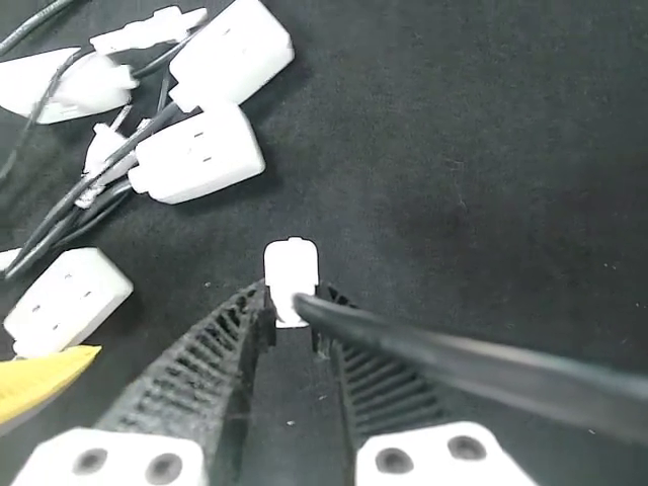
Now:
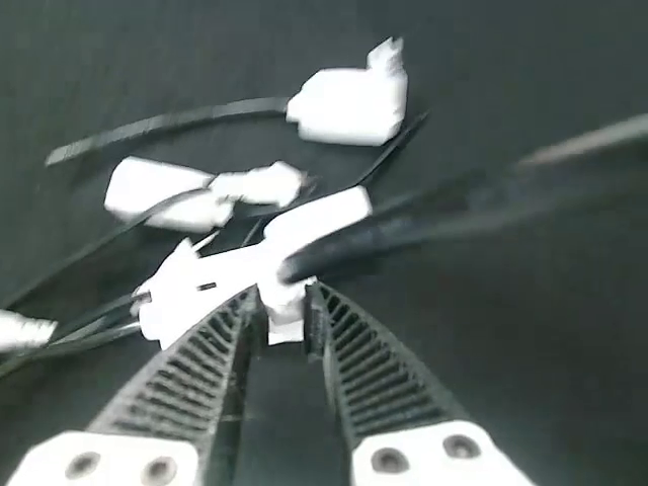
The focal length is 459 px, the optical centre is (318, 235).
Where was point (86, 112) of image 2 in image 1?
out of view
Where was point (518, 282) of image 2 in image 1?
[475, 21]
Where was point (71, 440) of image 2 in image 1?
on the gripper
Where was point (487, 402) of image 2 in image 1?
[474, 163]
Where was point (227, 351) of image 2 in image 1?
on the gripper
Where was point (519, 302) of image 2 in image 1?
[482, 42]
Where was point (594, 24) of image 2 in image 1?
out of view
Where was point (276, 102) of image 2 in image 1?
out of view
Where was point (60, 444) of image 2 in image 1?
on the gripper
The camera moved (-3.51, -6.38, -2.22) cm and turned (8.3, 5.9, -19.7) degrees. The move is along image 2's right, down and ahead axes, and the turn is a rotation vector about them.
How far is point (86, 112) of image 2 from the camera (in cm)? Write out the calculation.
Same point in image 1: out of view, so can't triangulate
Estimated depth ≈ 26.1 cm
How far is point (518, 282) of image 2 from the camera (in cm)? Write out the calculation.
Same point in image 1: (475, 21)
Lens distortion: small
Without the rotation = (475, 21) rotated by (-8.3, -5.9, 19.7) degrees = (465, 153)
Disparity in y = 153 - 282 = -129 px
Pixels from centre = 153 - 235 = -82 px
Depth = (focal length * move down - pixels from centre * move ahead) / disparity = (459 * (-6.38) - (-82) * (-2.22)) / (-129) = (-2928.42 - 182.04) / (-129) = -3110.46 / (-129) = 24.1 cm
